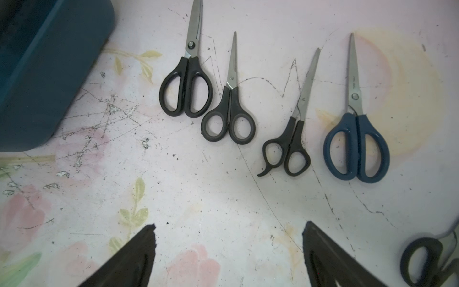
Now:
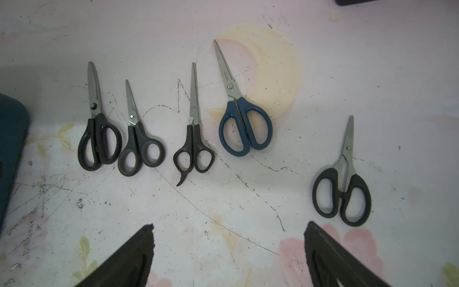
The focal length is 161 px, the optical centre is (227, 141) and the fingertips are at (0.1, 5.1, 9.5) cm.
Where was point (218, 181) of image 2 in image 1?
[303, 192]
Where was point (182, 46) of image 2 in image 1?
[311, 23]
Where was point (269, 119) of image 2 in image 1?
[388, 155]
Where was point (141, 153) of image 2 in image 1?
[231, 123]
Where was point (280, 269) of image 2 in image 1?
out of view
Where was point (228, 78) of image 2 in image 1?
[355, 86]
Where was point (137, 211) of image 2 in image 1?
[204, 180]
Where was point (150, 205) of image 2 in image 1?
[221, 180]
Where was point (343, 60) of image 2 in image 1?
out of view
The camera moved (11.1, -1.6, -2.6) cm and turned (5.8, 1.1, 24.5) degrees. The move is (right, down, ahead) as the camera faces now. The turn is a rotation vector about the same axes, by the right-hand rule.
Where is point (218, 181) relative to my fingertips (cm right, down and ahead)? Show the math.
In image 1: (303, 192)
Lens distortion: small
Without the rotation = (303, 192) rotated by (-5.8, -1.1, -24.5) degrees = (319, 173)
Shift in x = 319 - 218 = 101 px
Pixels from centre = 319 - 227 = 92 px
Depth = (focal length · move right - pixels from centre · move ahead) / shift = (161 · 11.1 - 92 · (-2.6)) / 101 = (1787.1 - (-239.2)) / 101 = 2026.3 / 101 = 20.1 cm
Right of the camera ≈ -1.0 cm
Down from the camera ≈ 4.6 cm
From the fingertips = (right, down, depth) - fingertips = (-1.0, 4.6, 20.1) - (0.1, 5.1, 9.5) = (-1.1, -0.5, 10.6) cm
Between the fingers? no
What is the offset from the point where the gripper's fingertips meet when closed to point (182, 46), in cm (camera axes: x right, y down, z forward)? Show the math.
In image 1: (311, 23)
Lens distortion: small
Without the rotation = (311, 23) rotated by (-5.8, -1.1, -24.5) degrees = (253, 26)
Shift in x = 253 - 182 = 71 px
Pixels from centre = 253 - 227 = 26 px
Depth = (focal length · move right - pixels from centre · move ahead) / shift = (161 · 11.1 - 26 · (-2.6)) / 71 = (1787.1 - (-67.6)) / 71 = 1854.7 / 71 = 26.1 cm
Right of the camera ≈ -7.3 cm
Down from the camera ≈ -14.3 cm
From the fingertips = (right, down, depth) - fingertips = (-7.3, -14.3, 26.1) - (0.1, 5.1, 9.5) = (-7.4, -19.4, 16.6) cm
Between the fingers? no
